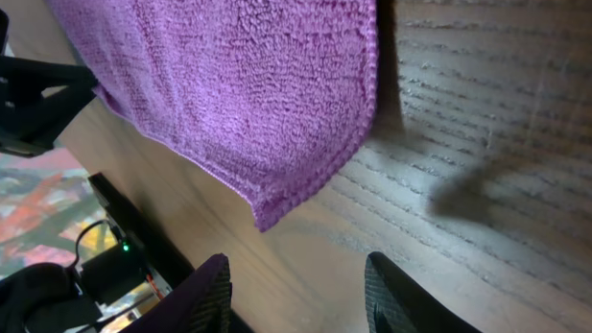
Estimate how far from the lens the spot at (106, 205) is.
0.457 m.
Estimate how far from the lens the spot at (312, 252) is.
0.158 m.
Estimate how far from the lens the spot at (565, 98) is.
0.063 m.
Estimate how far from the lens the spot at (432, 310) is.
0.061 m.
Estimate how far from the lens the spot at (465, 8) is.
0.068 m.
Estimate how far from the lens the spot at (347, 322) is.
0.165 m.
